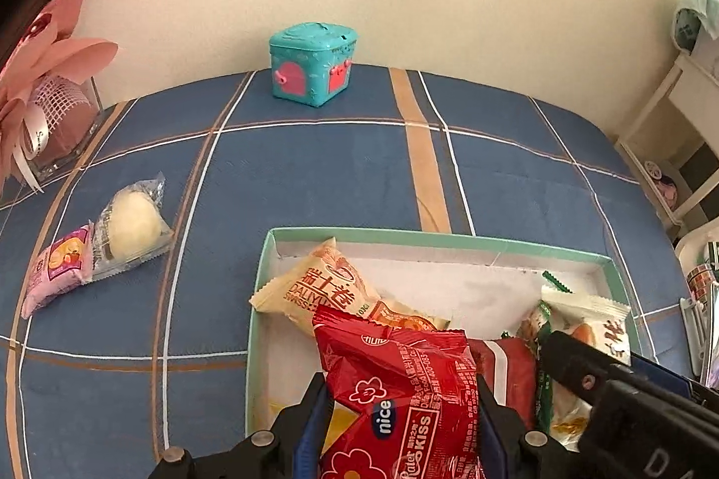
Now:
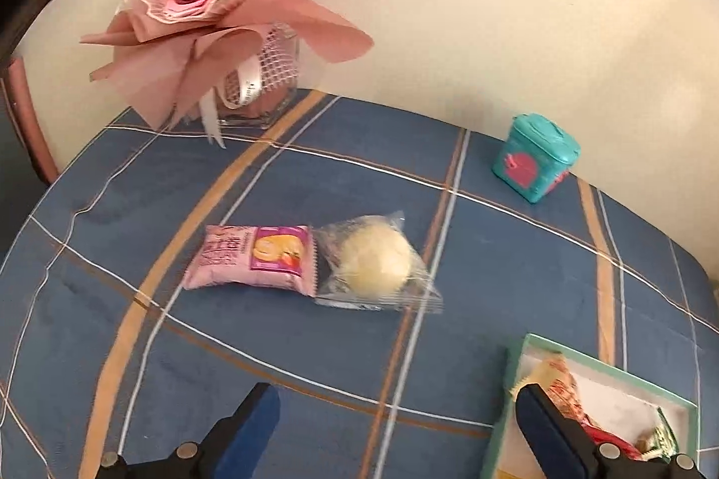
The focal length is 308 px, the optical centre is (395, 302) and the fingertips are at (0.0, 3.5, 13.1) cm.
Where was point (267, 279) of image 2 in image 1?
[63, 282]
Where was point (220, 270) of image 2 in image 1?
[36, 291]
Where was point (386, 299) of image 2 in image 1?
[131, 256]
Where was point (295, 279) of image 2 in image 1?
[75, 272]
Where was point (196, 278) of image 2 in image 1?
[27, 306]
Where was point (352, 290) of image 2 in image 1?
[108, 260]
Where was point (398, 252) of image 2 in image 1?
[132, 209]
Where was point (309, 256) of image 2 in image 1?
[88, 248]
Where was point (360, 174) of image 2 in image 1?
[139, 158]
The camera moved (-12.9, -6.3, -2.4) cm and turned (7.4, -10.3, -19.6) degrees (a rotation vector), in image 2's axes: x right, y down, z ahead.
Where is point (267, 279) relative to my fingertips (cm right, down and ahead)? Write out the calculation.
In image 1: (63, 282)
Lens distortion: too large to triangulate
Depth: about 20.6 cm
Right of the camera: about -9.1 cm
Down from the camera: about -1.6 cm
Offset = (right, down, depth) - fingertips = (-9.1, -1.6, 20.6) - (0.0, 3.5, 13.1) = (-9.1, -5.1, 7.5) cm
If I closed now, would that point be between the fingertips? no
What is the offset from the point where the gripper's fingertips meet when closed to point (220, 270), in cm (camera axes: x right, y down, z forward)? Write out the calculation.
In image 1: (36, 291)
Lens distortion: too large to triangulate
Depth: about 19.6 cm
Right of the camera: about -12.6 cm
Down from the camera: about -2.3 cm
Offset = (right, down, depth) - fingertips = (-12.6, -2.3, 19.6) - (0.0, 3.5, 13.1) = (-12.6, -5.8, 6.5) cm
If I closed now, would that point be between the fingertips? no
